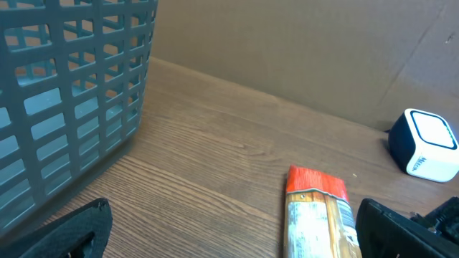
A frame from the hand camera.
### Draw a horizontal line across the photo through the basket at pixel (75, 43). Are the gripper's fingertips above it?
no

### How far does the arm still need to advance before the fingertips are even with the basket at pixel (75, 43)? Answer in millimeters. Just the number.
112

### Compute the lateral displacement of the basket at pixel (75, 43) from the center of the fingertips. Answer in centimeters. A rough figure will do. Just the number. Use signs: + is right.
-12

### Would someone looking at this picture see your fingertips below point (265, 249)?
no

